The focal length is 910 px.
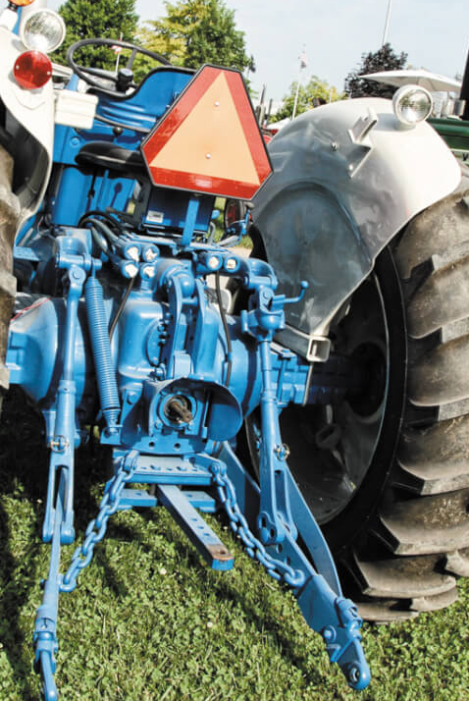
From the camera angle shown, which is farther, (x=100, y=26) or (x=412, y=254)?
(x=100, y=26)

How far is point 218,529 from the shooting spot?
3736 mm

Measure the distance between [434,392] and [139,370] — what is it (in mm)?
886

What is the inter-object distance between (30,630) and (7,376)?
2.83ft

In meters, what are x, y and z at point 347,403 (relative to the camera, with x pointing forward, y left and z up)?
(3.44, -0.42, -0.19)

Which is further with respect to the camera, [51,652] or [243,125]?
[243,125]

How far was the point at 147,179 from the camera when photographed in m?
3.40

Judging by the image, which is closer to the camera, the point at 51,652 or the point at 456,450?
the point at 51,652

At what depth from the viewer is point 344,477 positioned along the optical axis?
3.48 meters

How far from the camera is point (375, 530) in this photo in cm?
287

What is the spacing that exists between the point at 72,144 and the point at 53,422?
5.43 feet

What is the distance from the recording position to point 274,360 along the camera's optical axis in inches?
120

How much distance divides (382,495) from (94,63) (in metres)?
25.6

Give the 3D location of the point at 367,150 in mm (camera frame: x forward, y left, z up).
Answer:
(2998, -439, 661)

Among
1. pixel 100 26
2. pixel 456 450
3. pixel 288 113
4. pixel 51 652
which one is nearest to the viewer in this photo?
pixel 51 652

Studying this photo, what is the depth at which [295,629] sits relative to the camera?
311 centimetres

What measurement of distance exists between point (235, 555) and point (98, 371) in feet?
3.79

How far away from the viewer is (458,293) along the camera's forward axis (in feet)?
9.20

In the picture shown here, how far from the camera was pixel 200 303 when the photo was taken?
2.85 meters

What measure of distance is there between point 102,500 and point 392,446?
0.90 m

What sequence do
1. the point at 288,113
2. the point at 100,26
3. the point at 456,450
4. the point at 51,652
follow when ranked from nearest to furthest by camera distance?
the point at 51,652, the point at 456,450, the point at 288,113, the point at 100,26

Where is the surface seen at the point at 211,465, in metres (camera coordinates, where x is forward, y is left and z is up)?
(2.88, 0.07, -0.35)

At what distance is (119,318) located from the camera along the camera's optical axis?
2.87m
